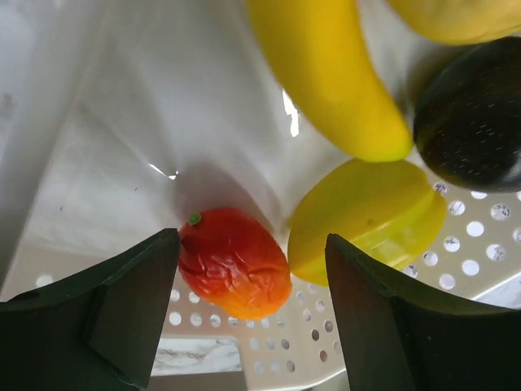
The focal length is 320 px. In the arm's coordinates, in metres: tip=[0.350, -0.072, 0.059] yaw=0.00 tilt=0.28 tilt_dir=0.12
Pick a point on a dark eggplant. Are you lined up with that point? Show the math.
Dark eggplant: pixel (467, 117)
Spot straight below the gripper: (242, 220)
Error right in the image ≈ 0.092 m
Error up in the image ≈ 0.050 m
Image right, in the arm's axes = (cos(yaw), sin(yaw)) = (cos(0.00), sin(0.00)) = (1.000, 0.000)
Image up, in the arm's axes = (-sin(yaw), cos(yaw)) = (0.000, 1.000)
Move = error right × image right + error up × image up = 0.092 × (1.000, 0.000) + 0.050 × (0.000, 1.000) = (0.092, 0.050) m
Target = tip + move = (0.350, -0.072) + (0.092, 0.050) = (0.442, -0.022) m
Length of the move = √(0.092² + 0.050²) = 0.105 m
Lined up (within 0.02 m)? 0.105 ≥ 0.02, so no
